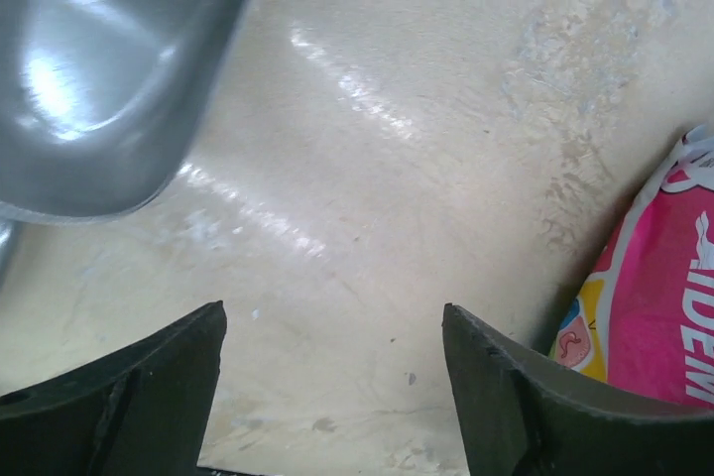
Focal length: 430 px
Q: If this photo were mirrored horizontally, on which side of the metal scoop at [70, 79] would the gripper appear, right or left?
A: Left
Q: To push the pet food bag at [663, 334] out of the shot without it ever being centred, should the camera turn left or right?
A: Left
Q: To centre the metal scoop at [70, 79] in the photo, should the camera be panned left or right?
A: Left
